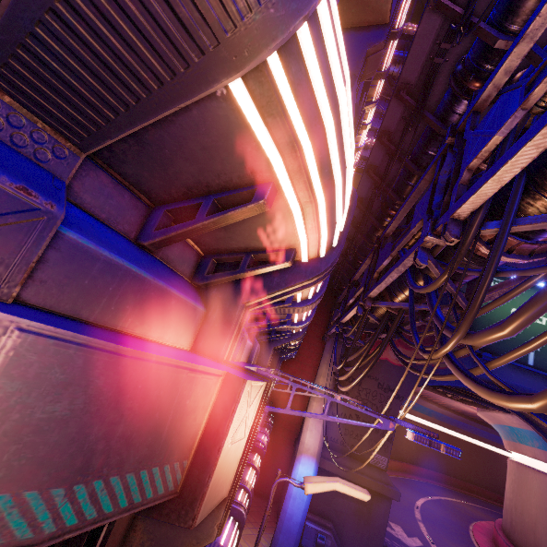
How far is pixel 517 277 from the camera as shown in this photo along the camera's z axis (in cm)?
569

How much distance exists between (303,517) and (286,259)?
53.7 ft

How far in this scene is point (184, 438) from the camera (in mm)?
1501

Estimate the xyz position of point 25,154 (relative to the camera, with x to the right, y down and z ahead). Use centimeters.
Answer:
(-99, -47, 114)

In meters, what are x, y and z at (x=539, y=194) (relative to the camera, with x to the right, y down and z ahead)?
(3.44, -1.03, 3.90)

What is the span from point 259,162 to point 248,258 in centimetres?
100

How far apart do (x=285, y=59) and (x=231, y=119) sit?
0.30m

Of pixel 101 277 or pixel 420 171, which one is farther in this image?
pixel 420 171

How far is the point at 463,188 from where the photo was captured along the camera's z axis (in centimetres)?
464

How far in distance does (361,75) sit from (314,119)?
8.29 ft

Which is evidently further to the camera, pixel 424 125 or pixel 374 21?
pixel 424 125

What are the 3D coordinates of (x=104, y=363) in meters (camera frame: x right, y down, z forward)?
(-0.60, 0.32, 1.03)

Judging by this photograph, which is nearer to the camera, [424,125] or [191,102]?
[191,102]

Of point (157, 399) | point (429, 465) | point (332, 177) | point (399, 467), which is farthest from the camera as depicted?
point (429, 465)

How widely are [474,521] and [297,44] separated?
49519 millimetres

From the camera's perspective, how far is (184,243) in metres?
2.14

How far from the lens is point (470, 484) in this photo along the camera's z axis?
5159 centimetres

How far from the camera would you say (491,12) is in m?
5.23

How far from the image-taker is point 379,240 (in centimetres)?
1027

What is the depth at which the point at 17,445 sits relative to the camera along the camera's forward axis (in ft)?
2.82

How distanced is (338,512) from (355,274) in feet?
44.5

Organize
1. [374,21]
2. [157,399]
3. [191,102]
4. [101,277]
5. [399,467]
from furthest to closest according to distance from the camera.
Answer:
1. [399,467]
2. [374,21]
3. [101,277]
4. [157,399]
5. [191,102]

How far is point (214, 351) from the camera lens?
7.66 ft
